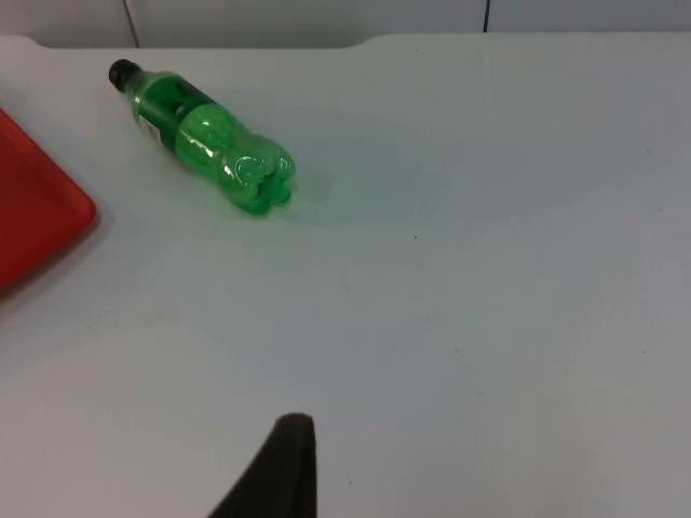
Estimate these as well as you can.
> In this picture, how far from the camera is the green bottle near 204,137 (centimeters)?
Approx. 54.4cm
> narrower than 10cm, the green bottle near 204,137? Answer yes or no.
Yes
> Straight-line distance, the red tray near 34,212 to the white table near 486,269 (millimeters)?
Approx. 383mm
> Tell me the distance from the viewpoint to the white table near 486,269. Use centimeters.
Approx. 50.8cm
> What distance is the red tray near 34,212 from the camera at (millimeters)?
Approx. 568mm
